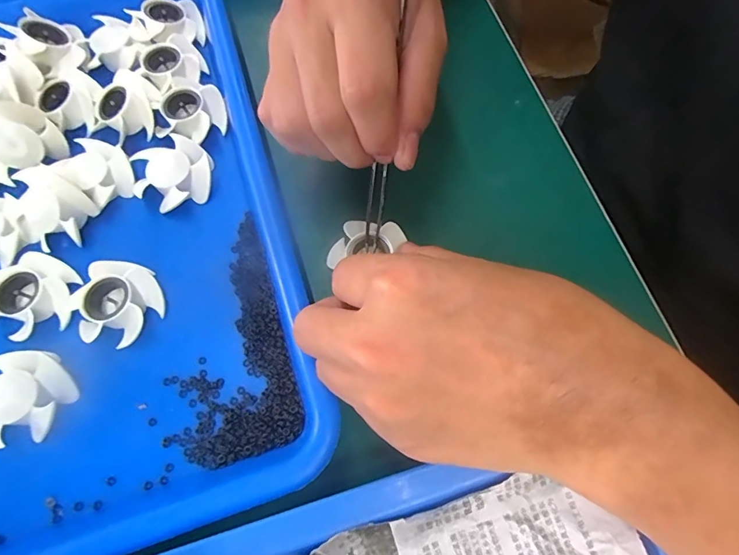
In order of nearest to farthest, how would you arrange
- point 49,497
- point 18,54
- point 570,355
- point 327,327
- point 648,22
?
point 570,355 < point 327,327 < point 49,497 < point 648,22 < point 18,54

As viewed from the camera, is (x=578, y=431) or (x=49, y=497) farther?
(x=49, y=497)

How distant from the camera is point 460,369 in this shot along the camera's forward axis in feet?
0.447

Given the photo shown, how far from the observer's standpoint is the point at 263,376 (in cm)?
22.6

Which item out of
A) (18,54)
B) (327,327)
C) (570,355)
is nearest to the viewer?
(570,355)

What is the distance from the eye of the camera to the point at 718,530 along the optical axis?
0.404 feet

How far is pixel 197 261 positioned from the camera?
0.250m

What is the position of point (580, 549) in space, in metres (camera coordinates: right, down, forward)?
(0.086, 0.110, 0.168)

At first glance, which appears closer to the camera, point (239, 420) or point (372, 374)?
point (372, 374)

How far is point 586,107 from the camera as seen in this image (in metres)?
0.291

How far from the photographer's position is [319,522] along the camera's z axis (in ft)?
0.578

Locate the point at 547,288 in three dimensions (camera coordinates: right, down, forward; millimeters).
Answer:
(61, 4, 143)

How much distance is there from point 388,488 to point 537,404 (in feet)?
0.262

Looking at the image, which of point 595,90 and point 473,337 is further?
point 595,90

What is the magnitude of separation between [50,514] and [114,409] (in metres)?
0.051

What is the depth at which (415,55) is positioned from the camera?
0.626 ft

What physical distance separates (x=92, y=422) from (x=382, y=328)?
174 millimetres

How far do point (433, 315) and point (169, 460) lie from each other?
0.161 m

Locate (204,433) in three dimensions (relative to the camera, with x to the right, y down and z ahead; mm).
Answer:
(-81, 77, 220)

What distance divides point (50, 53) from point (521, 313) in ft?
1.050

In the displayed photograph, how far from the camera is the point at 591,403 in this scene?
0.411ft

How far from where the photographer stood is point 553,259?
0.242 metres

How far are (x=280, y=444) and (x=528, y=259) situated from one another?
0.544 feet
